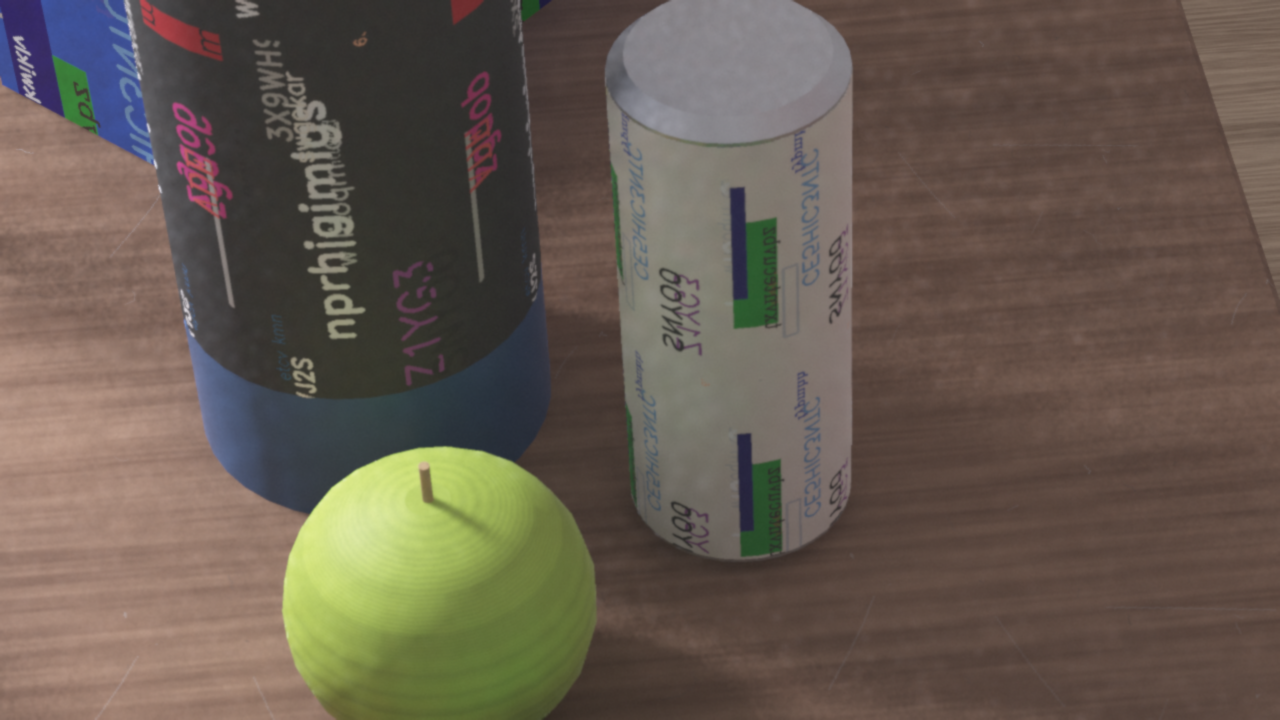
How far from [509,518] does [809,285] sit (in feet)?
0.274

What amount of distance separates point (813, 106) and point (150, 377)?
223 mm

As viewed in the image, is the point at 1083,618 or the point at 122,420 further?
the point at 122,420

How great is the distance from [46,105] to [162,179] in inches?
6.90

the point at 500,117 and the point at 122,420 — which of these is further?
the point at 122,420

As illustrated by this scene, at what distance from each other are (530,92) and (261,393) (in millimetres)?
174

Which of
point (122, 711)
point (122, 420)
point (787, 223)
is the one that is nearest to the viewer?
point (787, 223)

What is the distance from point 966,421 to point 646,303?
117mm

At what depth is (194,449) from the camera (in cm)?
79.6

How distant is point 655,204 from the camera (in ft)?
2.257

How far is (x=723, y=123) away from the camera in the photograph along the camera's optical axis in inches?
26.36

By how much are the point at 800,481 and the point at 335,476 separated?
0.370 feet

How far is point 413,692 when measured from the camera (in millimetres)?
681

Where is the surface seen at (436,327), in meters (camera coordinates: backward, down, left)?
(-0.741, -0.008, 0.047)

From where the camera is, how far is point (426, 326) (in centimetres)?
73.9

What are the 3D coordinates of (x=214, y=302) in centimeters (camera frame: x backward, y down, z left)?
(-74.4, -1.3, 9.9)

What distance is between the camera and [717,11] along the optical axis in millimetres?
697

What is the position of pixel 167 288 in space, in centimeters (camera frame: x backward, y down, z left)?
(-84.2, -1.9, 12.4)

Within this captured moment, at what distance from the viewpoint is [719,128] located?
2.197 ft

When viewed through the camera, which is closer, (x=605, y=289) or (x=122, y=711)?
(x=122, y=711)

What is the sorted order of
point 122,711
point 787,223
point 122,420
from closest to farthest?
point 787,223, point 122,711, point 122,420

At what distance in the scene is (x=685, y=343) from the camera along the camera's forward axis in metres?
0.711

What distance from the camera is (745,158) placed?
0.672m
